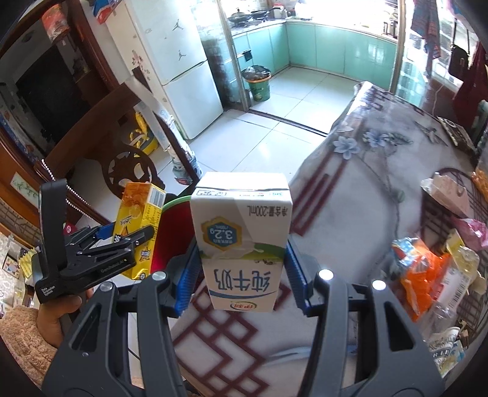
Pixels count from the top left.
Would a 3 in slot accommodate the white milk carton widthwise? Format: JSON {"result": true}
